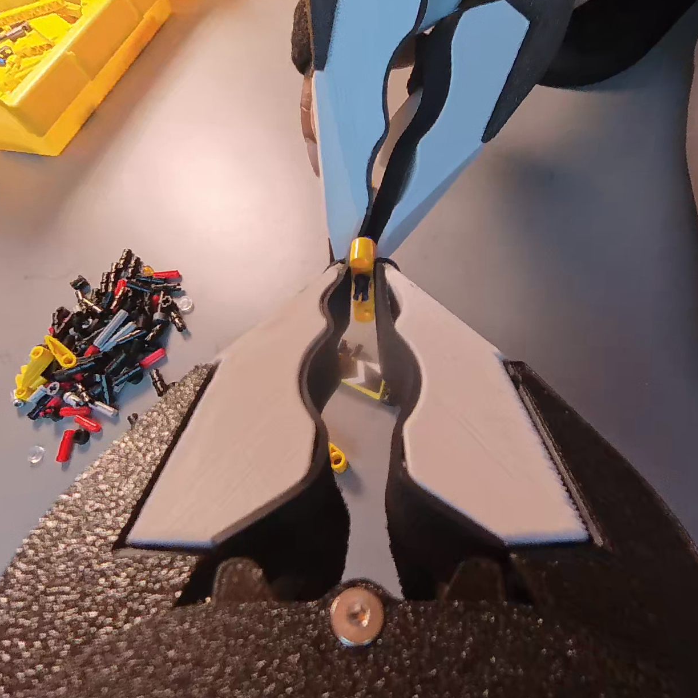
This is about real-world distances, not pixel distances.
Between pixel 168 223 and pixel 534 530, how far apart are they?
0.297 metres

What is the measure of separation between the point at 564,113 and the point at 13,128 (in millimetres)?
378

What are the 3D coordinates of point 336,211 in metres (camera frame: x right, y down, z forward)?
(-0.004, -0.047, 0.152)

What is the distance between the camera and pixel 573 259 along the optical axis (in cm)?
22.0

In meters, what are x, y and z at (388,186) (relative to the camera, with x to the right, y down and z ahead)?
(0.014, -0.058, 0.159)

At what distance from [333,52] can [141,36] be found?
362 mm

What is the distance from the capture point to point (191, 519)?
69 millimetres

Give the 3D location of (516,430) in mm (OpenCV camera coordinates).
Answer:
(30, 14, 81)

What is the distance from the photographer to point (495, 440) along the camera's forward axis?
3.12 inches

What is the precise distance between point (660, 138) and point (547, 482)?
0.835ft

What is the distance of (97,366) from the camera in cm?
25.6

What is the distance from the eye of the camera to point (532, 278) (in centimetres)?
22.2

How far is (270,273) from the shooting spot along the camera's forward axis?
0.264 m

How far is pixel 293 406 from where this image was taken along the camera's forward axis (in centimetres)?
8.7

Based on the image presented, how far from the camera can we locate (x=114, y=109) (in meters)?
0.374

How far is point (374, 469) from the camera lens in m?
0.204

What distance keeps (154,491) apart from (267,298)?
192 millimetres
